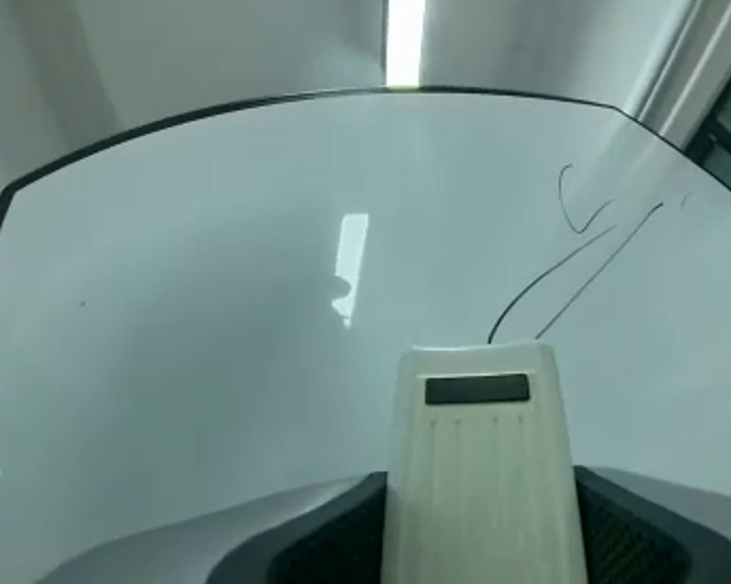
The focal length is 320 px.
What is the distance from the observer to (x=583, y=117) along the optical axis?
516 mm

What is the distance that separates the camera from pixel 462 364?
0.350ft

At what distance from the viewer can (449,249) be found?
0.210m

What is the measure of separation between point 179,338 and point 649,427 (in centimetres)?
25.4

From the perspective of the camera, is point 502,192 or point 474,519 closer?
point 474,519

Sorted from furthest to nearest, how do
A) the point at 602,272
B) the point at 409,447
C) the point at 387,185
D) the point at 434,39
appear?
the point at 434,39, the point at 387,185, the point at 602,272, the point at 409,447

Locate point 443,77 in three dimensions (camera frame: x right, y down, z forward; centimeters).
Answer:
(44.5, -149.9, 198.7)

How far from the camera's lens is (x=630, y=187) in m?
0.317

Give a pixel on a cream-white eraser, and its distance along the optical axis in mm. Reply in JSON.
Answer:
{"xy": [487, 527], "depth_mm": 74}

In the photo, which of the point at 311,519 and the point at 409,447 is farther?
the point at 409,447

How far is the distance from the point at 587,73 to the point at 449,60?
0.984m

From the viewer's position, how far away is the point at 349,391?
0.474ft

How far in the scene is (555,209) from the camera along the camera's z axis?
10.07 inches

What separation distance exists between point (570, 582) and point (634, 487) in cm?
3.4

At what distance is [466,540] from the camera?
0.240ft

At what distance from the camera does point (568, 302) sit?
0.180 metres

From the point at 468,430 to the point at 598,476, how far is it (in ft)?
0.150

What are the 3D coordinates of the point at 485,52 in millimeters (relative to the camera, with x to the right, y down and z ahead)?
(745, -1787, 1959)
